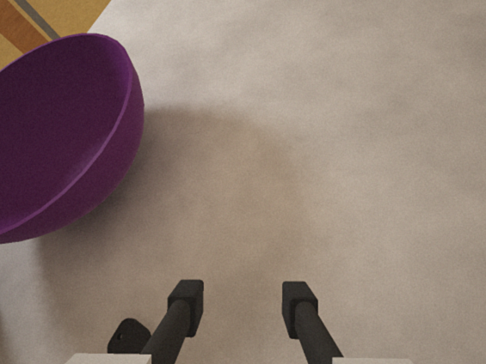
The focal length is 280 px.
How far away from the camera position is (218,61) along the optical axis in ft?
0.969

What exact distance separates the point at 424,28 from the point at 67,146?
0.348 meters

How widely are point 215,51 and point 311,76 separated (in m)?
0.113

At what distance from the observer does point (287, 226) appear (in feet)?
0.638

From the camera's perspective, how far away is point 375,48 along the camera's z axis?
0.244 meters

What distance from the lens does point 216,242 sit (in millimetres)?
204

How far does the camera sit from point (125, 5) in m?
0.409

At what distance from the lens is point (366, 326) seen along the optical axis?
0.155 m

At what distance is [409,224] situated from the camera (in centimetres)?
17.3

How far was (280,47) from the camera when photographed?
0.278m

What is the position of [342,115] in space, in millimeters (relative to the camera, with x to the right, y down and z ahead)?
(77, -51, 223)

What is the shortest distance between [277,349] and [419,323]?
3.09 inches

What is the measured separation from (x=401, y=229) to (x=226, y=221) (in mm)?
115

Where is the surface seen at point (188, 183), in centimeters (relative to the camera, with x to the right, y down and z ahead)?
(-4.5, 0.2, 23.5)

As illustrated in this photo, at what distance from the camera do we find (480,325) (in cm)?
14.2

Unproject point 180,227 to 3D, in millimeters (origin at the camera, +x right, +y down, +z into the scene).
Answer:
(-48, 35, 218)
